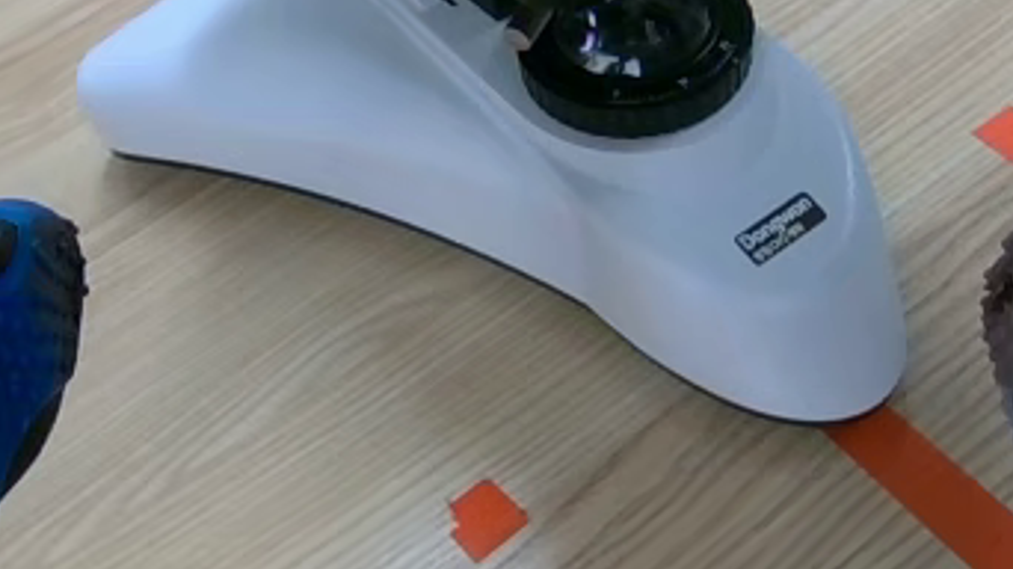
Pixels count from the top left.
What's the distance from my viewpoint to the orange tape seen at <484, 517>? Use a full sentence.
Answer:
From where the picture was taken, the orange tape seen at <484, 517> is about 0.332 m away.
